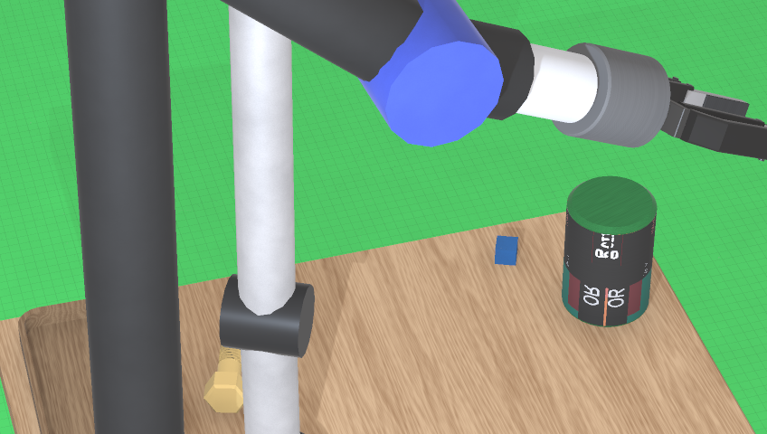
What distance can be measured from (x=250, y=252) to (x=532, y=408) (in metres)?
0.348

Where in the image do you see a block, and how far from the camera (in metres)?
(506, 250), 2.179 metres

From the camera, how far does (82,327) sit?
212.4cm

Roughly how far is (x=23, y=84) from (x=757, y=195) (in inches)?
41.29

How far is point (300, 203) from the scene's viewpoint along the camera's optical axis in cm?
340.6

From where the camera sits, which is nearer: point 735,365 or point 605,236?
point 605,236

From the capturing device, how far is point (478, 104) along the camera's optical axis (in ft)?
5.151

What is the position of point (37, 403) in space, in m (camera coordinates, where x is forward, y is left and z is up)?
(2.031, 0.277, -0.150)

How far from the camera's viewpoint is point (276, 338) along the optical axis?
1.847 m

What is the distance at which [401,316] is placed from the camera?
2.138 meters

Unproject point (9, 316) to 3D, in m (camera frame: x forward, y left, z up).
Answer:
(3.236, 0.477, -0.126)

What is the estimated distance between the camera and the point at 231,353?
6.788ft

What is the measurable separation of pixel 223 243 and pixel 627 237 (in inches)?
53.02

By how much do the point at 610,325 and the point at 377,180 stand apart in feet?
4.414

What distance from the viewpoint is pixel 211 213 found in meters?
3.390

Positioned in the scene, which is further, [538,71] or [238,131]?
[238,131]

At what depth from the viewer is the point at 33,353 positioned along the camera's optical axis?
6.892 feet
